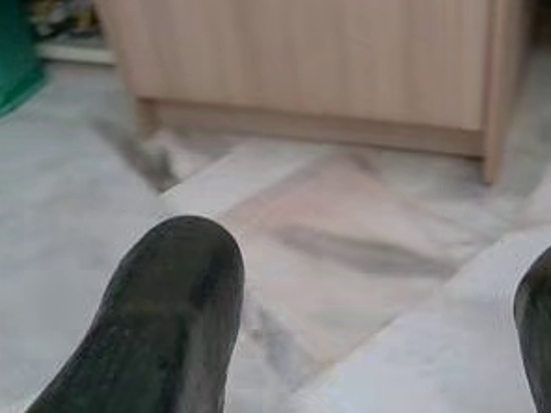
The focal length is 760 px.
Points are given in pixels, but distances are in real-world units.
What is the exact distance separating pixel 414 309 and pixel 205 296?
82.8cm

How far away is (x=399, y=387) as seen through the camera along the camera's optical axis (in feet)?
2.637

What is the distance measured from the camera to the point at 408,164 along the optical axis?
110.1 centimetres

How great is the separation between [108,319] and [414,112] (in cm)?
97.2

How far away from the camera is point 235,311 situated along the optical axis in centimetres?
10.4

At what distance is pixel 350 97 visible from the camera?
1.038 m

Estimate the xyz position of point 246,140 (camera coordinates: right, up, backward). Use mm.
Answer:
(-44, 104, -1200)

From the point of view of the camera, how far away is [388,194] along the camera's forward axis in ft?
3.458

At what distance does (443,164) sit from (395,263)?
0.217 m

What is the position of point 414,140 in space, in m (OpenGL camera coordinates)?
(0.199, 0.094, -1.068)

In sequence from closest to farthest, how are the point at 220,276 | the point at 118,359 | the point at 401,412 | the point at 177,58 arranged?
the point at 118,359 → the point at 220,276 → the point at 401,412 → the point at 177,58

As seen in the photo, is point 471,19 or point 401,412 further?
point 471,19

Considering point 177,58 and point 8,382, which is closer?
point 8,382

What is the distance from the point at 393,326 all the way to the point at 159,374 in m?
0.828

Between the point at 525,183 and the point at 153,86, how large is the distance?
0.568m

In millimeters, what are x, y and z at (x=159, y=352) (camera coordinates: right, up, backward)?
(-11, -13, -69)

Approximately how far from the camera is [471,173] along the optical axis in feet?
3.500

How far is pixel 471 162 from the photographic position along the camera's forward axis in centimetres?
108.5

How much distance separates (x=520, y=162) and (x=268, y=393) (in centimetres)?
51.7

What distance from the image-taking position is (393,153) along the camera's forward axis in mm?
1125

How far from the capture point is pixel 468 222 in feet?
3.243

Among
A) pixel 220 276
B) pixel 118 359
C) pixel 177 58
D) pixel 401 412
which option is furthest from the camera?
pixel 177 58
